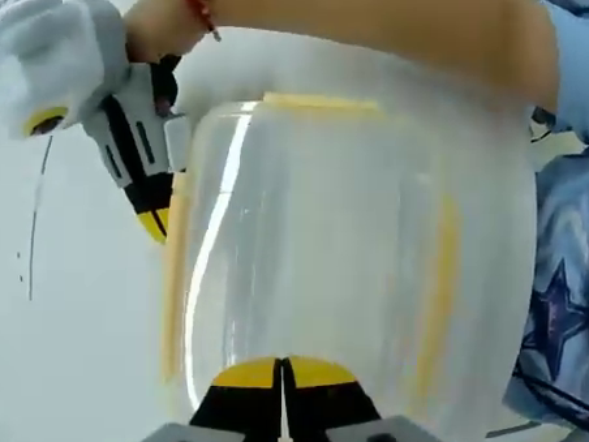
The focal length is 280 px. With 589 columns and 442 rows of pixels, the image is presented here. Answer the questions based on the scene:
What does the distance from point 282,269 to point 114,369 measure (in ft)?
0.694

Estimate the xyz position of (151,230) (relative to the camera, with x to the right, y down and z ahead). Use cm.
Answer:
(-9.9, 0.6, 17.3)

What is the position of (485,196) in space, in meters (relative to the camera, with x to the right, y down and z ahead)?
(0.160, -0.022, 0.189)

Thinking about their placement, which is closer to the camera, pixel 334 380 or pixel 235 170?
pixel 334 380

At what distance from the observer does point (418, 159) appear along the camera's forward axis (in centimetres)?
19.8

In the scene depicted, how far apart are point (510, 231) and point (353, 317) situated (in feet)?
0.512

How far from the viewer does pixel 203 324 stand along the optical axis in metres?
0.203

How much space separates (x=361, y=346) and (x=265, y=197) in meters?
0.135

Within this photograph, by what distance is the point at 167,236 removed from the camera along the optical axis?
0.175 meters

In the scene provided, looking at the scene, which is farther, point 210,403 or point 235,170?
point 235,170

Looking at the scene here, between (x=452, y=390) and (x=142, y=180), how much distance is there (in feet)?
0.958

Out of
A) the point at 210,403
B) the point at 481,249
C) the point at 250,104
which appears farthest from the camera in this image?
the point at 250,104

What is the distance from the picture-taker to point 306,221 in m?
0.203

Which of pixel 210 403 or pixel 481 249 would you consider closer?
pixel 210 403

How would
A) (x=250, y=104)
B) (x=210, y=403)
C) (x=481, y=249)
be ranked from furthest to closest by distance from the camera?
(x=250, y=104), (x=481, y=249), (x=210, y=403)

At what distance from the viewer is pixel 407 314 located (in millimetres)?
187

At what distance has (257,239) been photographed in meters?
0.206

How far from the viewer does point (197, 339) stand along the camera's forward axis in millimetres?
203

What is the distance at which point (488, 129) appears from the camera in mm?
194

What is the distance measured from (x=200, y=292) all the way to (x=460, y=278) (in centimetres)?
20.9

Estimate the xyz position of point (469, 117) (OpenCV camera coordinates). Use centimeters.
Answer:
(15.7, -9.2, 19.6)

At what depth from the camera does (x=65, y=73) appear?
0.268ft

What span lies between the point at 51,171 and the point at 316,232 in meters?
0.337
